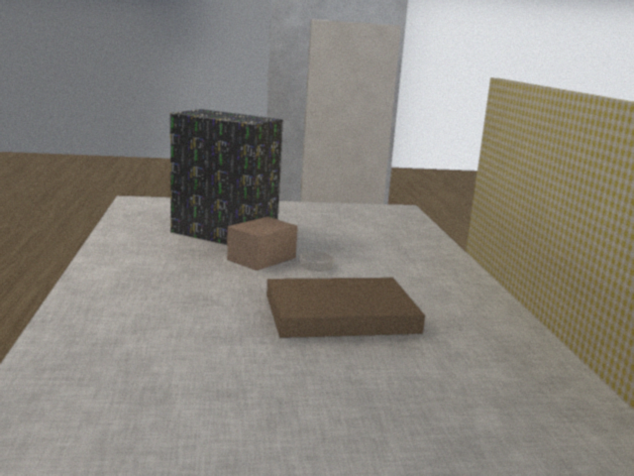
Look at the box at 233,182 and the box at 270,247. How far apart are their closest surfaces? 0.8 centimeters
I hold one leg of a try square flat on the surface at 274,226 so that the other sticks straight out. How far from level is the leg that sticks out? 88 degrees
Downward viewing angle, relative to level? 17 degrees
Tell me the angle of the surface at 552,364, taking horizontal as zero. 0 degrees
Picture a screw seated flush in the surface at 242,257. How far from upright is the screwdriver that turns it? 90 degrees
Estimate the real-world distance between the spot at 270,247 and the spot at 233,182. 14.0 centimeters
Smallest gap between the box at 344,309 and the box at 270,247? 10.0 centimeters
